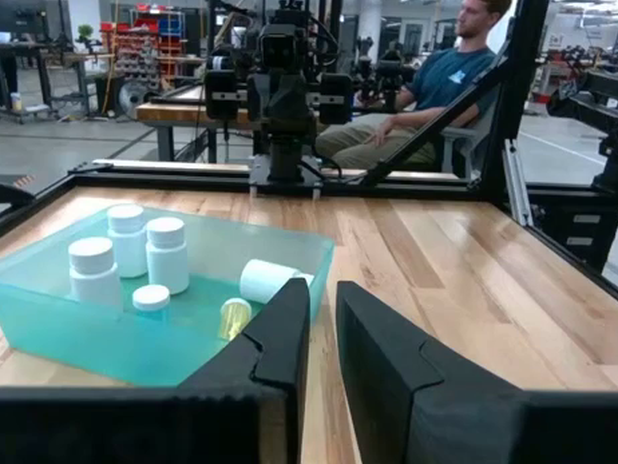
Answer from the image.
The bottle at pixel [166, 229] doesn't move. Which direction in the frame, up or down, does the translucent teal-green rectangular plastic basket at pixel [145, 351] have to travel to reach it? -> up
Is the width of the bottle over 2.5 cm? True or false? -> true
Which side of the image should the translucent teal-green rectangular plastic basket at pixel [145, 351] move toward to become horizontally centred? -> right
